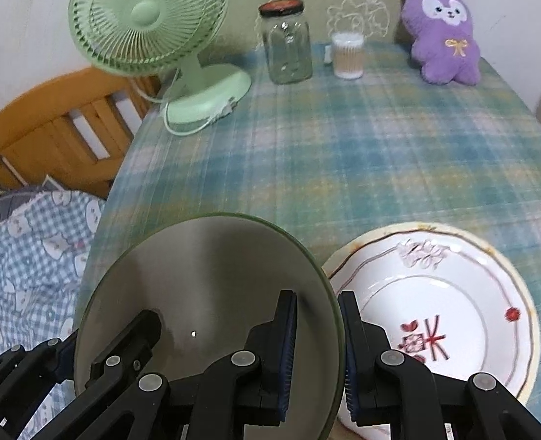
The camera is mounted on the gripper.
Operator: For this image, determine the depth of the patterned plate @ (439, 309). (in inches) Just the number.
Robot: 8.3
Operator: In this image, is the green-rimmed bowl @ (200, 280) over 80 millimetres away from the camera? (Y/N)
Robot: Y.
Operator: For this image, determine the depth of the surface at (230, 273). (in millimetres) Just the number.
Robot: 149
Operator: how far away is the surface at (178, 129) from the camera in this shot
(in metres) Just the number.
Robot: 0.463
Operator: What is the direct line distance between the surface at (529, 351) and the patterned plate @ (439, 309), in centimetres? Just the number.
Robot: 8.8
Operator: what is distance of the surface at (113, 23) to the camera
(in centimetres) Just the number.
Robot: 27.6
